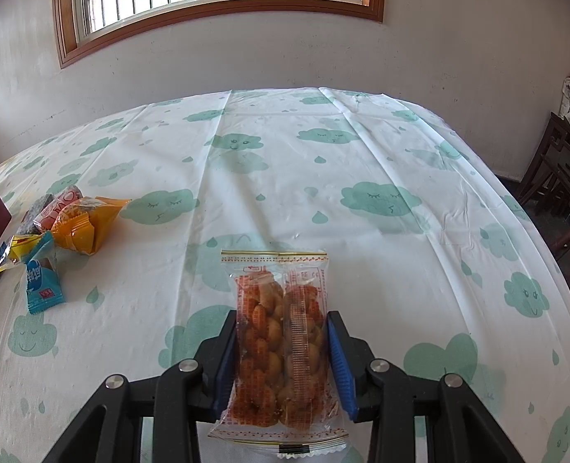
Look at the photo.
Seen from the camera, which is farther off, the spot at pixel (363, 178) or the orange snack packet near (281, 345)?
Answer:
The spot at pixel (363, 178) is further away.
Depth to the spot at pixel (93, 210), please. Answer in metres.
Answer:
Close to 0.147 m.
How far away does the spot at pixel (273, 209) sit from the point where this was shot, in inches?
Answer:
Somewhere near 7.4 in.
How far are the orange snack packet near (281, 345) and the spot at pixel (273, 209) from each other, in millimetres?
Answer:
It's about 110 mm.
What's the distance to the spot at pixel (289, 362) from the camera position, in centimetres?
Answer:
The camera is 9.5 cm from the spot at pixel (289, 362).
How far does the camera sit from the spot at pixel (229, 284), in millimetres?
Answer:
It's 142 mm away.
